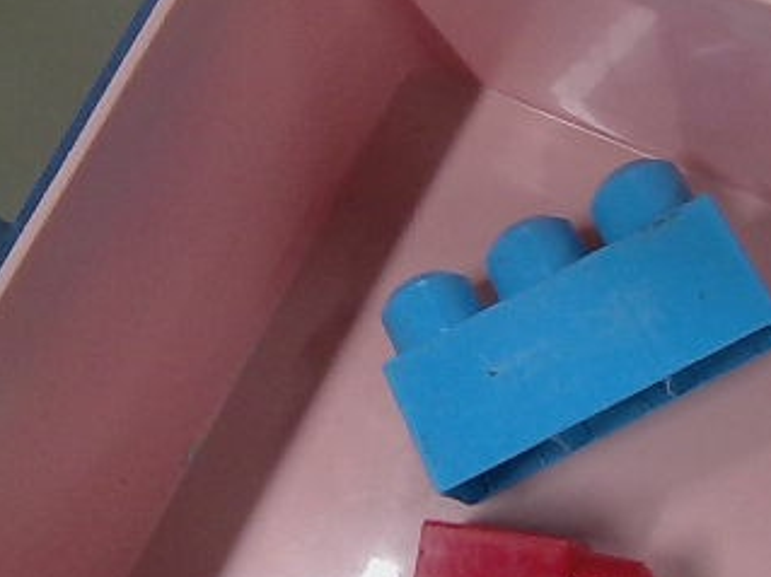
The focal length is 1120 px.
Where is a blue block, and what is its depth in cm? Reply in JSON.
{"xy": [590, 339], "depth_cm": 28.1}
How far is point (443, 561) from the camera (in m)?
0.275
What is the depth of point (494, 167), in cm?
33.7
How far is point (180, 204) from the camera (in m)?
0.283
